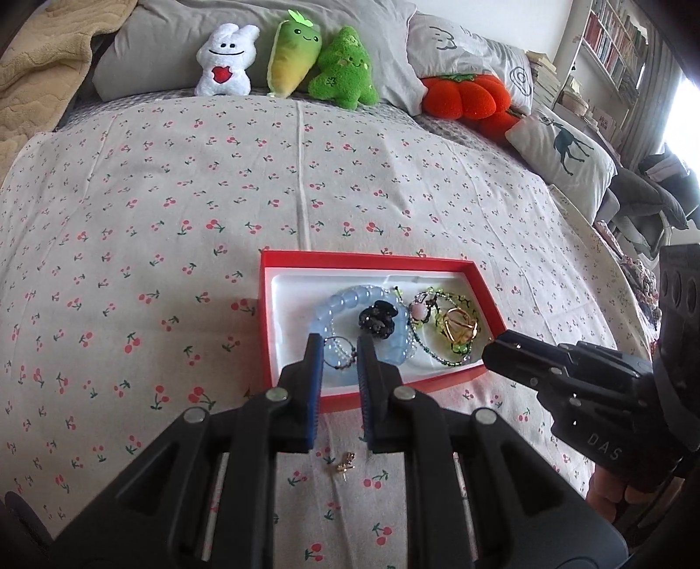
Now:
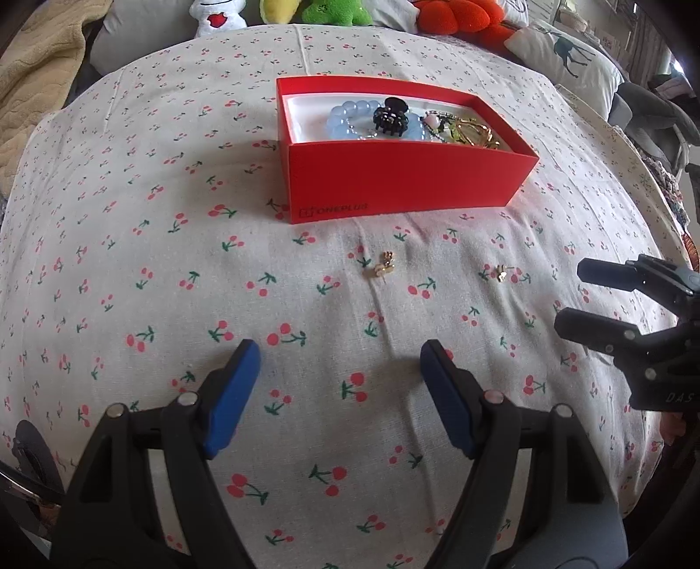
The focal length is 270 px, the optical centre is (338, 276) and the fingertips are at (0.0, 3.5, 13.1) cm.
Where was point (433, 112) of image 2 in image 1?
[423, 297]
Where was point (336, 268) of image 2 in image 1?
[304, 464]
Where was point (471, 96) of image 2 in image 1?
[465, 260]
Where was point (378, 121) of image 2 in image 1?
[363, 326]
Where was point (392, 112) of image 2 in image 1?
[380, 319]
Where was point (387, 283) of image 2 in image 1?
[346, 479]
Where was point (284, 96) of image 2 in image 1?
[267, 269]
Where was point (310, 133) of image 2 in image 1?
[291, 334]
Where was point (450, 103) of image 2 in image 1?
[443, 272]
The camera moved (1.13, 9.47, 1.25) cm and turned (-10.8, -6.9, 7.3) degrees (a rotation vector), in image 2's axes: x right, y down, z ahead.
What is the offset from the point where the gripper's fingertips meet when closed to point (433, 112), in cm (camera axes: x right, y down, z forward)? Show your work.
In image 1: (423, 297)
Lens distortion: too large to triangulate
Depth by eye ~ 17.3 cm
Right of the camera ~ 7.4 cm
Down from the camera ~ -12.7 cm
From the fingertips = (right, down, depth) - fingertips = (7.4, -12.7, 17.3) - (0.0, 3.5, 13.1) = (7.4, -16.2, 4.2) cm
Would the fingertips close on that exact spot? no
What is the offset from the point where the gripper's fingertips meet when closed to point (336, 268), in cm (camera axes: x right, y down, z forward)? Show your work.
In image 1: (304, 464)
Lens distortion: too large to triangulate
Depth by eye ~ 14.1 cm
Right of the camera = (x - centre x) * depth / focal length = (336 - 338) * 14.1 / 270 = -0.1 cm
Down from the camera = (y - centre y) * depth / focal length = (268 - 276) * 14.1 / 270 = -0.4 cm
From the fingertips = (right, down, depth) - fingertips = (-0.1, -0.4, 14.1) - (0.0, 3.5, 13.1) = (-0.1, -3.9, 1.0) cm
Would the fingertips close on that exact spot? no
